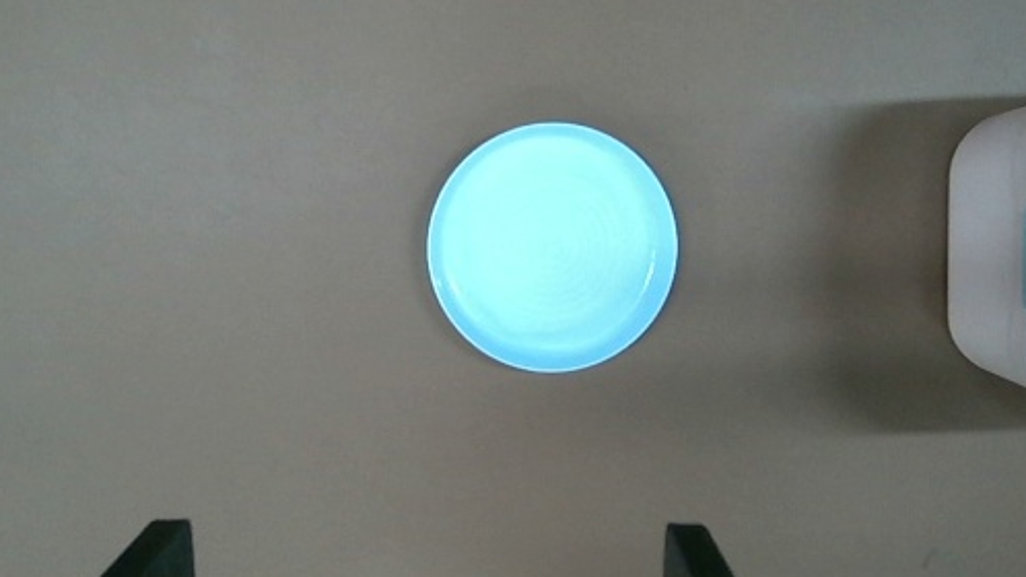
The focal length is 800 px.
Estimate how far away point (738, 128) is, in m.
0.607
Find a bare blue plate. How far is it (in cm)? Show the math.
Location: (553, 248)
Edge pixels: (427, 247), (678, 247)
Span in pixels = 678 - 427 = 251 px
Real span: about 18.8 cm
Distance = focal length * real span / span in pixels = 800 * 18.8 / 251 = 59.9 cm
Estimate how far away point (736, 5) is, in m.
0.600
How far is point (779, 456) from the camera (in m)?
0.626
